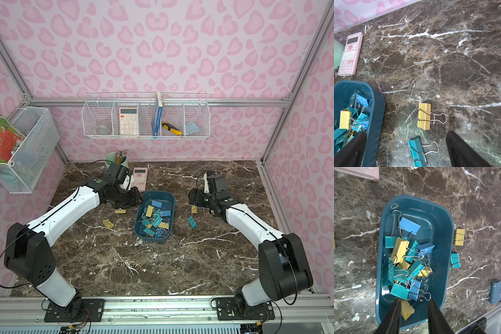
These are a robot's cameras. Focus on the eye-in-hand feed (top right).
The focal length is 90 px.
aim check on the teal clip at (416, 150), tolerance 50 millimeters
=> No
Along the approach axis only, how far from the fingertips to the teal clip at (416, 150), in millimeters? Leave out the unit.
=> 50
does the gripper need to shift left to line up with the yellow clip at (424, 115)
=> No
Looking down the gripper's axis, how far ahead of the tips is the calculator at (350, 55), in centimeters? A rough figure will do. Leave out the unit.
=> 29
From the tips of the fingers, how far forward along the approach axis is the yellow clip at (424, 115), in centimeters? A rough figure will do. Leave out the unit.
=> 9
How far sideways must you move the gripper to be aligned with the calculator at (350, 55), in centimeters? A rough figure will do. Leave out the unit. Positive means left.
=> 21
